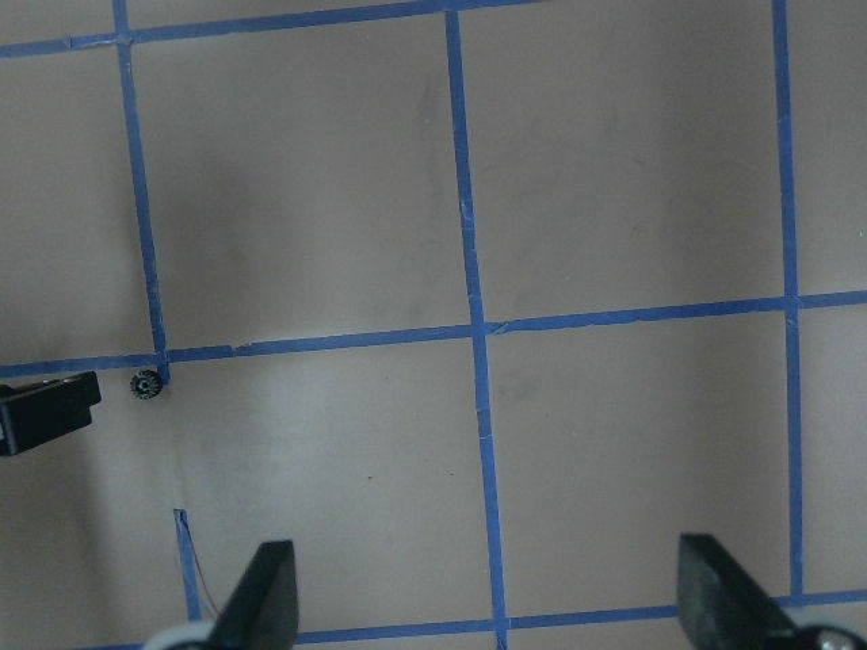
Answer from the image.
Q1. Tell the distance of the fingers tips to the small black bearing gear.
A1. The distance from the fingertips to the small black bearing gear is 40.3 cm.

